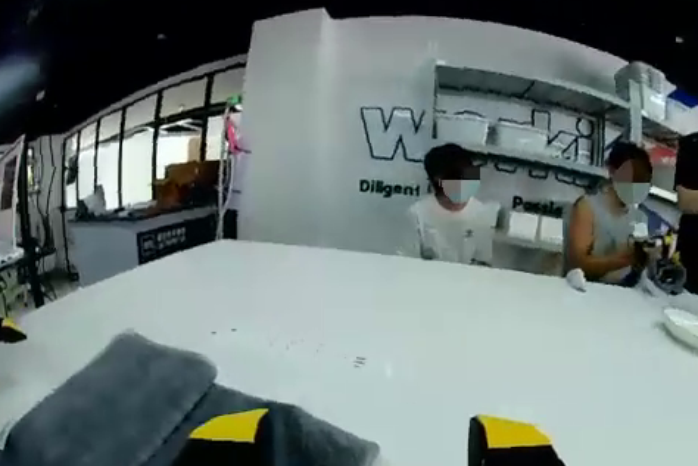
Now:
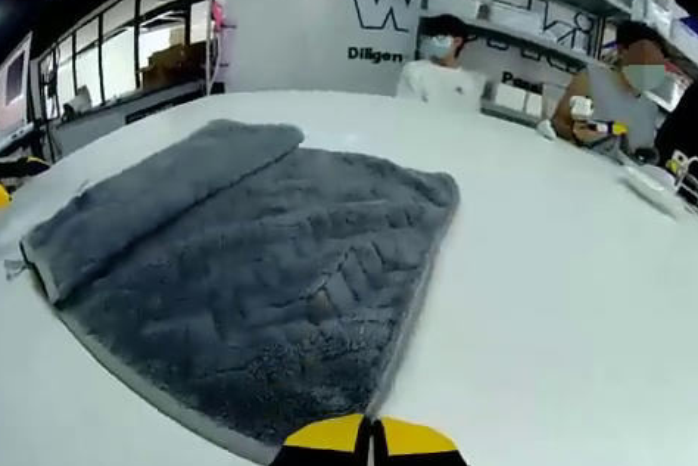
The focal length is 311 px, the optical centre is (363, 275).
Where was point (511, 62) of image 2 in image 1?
[520, 185]
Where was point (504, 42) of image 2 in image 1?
[512, 164]
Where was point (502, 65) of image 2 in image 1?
[512, 189]
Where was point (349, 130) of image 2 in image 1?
[380, 348]
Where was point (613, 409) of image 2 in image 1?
out of view
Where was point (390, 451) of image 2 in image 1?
on the gripper
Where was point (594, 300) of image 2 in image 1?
out of view
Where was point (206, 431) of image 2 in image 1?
out of view
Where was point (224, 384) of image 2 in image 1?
out of view
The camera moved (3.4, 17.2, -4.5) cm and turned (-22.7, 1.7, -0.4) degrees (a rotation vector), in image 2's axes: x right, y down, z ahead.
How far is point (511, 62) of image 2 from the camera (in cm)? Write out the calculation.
Same point in image 1: (520, 185)
Lens distortion: too large to triangulate
Depth by eye ≈ 187.7 cm
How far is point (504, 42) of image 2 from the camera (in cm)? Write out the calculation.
Same point in image 1: (512, 164)
Lens distortion: too large to triangulate
Depth by eye ≈ 177.7 cm
